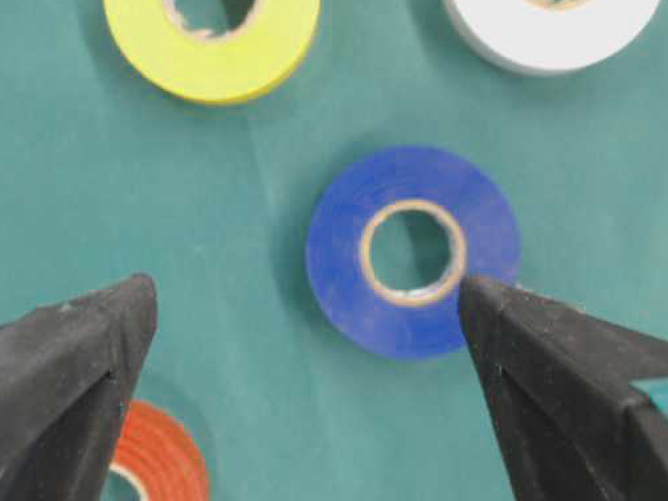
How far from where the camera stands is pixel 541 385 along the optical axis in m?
0.12

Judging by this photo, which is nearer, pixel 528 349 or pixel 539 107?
pixel 528 349

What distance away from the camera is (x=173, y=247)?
31.2cm

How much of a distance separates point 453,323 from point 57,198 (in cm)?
15.2

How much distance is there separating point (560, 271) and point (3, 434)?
0.25 m

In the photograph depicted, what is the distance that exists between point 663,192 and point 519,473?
0.21 m

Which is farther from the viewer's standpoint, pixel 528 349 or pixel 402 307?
pixel 402 307

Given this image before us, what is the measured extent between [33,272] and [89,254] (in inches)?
0.87

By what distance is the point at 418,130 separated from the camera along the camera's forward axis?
0.31m

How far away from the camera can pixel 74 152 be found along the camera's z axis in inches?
12.18

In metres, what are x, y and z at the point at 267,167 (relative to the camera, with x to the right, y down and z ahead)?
(-0.025, -0.031, 0.312)

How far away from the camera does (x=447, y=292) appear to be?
0.978 feet

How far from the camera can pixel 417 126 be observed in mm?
313

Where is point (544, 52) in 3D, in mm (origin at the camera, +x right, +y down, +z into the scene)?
(73, -69, 295)

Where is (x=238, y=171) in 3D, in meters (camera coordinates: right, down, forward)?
(-0.035, -0.029, 0.312)

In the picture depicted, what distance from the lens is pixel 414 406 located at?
1.040ft

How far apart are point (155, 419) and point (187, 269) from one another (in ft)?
0.18

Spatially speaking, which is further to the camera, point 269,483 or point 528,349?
point 269,483

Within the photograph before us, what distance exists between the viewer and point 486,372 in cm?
15.1

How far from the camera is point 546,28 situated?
294mm

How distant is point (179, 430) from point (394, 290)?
9.5 centimetres
